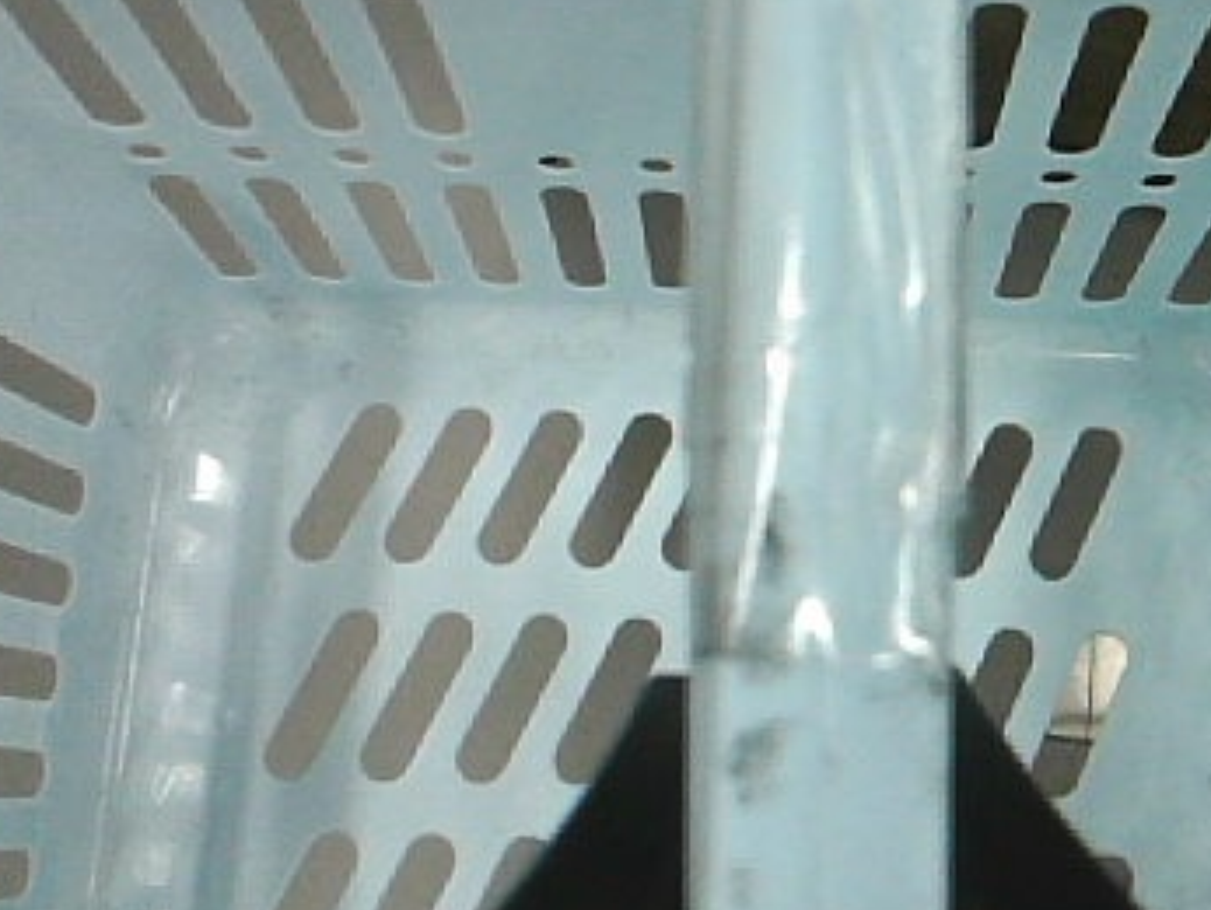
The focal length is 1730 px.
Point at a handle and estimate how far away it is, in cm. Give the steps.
Pixel: (827, 113)
Edges: (692, 425), (958, 428)
Size in the image = sqrt((958 - 692)**2 + (428 - 425)**2) = 266 px
Physical size ~ 1.5 cm
Depth = focal length * physical size / size in the image = 1730 * 1.5 / 266 = 9.8 cm
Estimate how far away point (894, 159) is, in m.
0.095
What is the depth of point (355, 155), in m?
0.297
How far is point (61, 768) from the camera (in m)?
0.309
